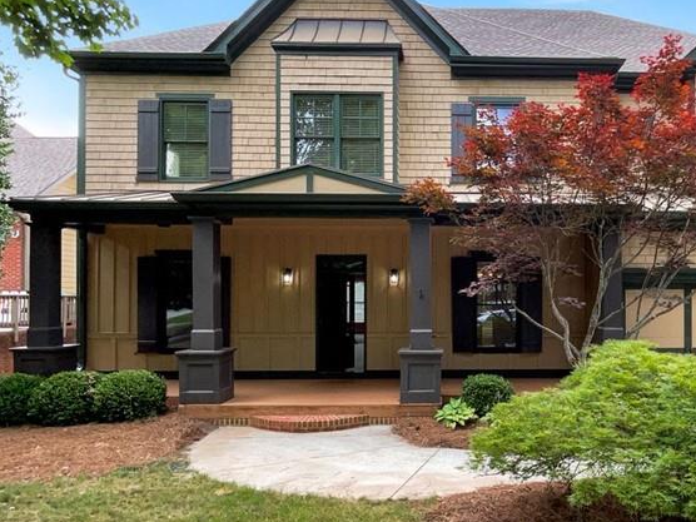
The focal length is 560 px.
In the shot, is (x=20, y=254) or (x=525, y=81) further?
(x=20, y=254)

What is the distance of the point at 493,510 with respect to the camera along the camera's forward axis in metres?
4.42

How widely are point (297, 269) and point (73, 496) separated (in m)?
6.85

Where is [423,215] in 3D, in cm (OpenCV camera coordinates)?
(125, -72, 880)

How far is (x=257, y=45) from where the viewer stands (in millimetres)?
11500

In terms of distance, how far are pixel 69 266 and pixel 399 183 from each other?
1389cm

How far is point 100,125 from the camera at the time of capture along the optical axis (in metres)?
11.9

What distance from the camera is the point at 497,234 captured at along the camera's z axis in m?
7.77

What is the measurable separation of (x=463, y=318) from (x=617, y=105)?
5.69 meters

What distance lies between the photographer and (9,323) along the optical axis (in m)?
14.3

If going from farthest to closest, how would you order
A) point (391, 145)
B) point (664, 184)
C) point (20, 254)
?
point (20, 254) > point (391, 145) > point (664, 184)

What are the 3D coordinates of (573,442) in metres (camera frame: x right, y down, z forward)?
(1.55, 1.25, 3.63)

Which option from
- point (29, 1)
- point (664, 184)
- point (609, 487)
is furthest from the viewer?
point (664, 184)

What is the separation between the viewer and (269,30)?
11440mm

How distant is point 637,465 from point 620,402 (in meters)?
0.52

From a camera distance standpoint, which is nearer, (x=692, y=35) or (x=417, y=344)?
(x=417, y=344)

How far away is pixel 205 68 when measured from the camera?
11.6m

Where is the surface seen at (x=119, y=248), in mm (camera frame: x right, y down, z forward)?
(-4405, -262, 12466)

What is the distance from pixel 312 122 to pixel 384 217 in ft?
9.67

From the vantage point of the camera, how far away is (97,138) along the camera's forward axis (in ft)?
39.1

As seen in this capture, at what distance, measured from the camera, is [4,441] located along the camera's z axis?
7.94 m

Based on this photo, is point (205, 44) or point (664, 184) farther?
point (205, 44)

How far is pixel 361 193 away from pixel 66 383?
194 inches
